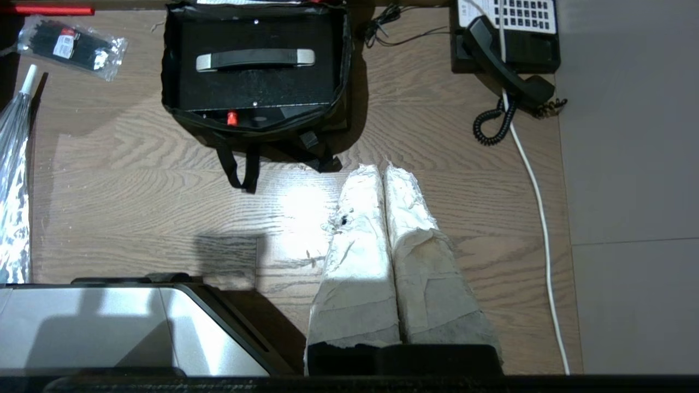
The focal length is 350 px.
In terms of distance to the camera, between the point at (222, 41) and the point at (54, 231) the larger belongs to the point at (54, 231).
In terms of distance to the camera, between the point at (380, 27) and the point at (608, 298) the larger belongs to the point at (380, 27).
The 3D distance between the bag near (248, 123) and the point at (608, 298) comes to 67 centimeters.
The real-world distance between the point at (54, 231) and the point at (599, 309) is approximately 104 centimeters.
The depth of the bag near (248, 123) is 59 centimeters.
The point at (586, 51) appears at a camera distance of 63 centimeters.
